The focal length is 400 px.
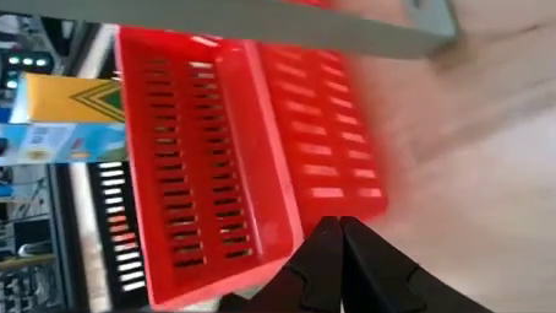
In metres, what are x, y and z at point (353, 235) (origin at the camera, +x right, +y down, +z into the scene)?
(0.017, 0.018, 0.089)

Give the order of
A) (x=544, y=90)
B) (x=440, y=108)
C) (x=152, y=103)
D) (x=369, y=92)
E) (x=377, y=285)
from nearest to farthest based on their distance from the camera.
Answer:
(x=377, y=285)
(x=544, y=90)
(x=440, y=108)
(x=369, y=92)
(x=152, y=103)

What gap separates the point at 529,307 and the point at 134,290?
0.767 feet

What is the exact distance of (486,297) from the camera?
0.406 ft

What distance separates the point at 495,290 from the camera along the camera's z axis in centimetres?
12.2

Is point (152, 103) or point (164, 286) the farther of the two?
point (152, 103)

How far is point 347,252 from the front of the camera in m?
0.083

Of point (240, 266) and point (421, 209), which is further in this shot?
point (240, 266)

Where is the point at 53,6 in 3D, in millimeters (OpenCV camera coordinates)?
(-38, -25, 70)

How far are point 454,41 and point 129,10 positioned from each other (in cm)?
10.1

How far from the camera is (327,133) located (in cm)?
14.1

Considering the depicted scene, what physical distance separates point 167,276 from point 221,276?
25 mm

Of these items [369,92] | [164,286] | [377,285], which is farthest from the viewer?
[164,286]

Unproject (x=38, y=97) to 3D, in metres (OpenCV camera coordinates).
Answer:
(-0.127, -0.031, 0.219)

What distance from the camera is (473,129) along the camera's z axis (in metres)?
0.125

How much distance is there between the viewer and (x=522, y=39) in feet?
0.367

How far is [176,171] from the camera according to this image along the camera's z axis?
0.666ft

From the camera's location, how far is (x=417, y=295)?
0.061 meters

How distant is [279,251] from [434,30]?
0.405 feet

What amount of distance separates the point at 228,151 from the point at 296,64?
0.297 feet

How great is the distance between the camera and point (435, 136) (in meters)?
0.136

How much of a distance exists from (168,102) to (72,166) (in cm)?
41.3

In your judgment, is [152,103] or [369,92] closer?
[369,92]
